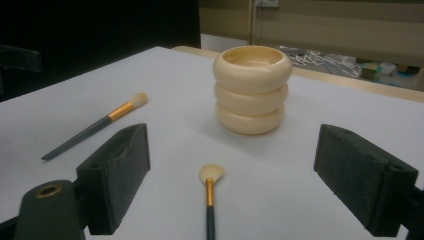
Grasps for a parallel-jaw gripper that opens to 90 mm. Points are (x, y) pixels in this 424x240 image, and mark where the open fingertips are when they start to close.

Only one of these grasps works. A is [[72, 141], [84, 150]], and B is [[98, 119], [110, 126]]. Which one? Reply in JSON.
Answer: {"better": "B", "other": "finger_hits_object"}

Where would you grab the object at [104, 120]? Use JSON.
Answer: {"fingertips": [[108, 111], [128, 119]]}

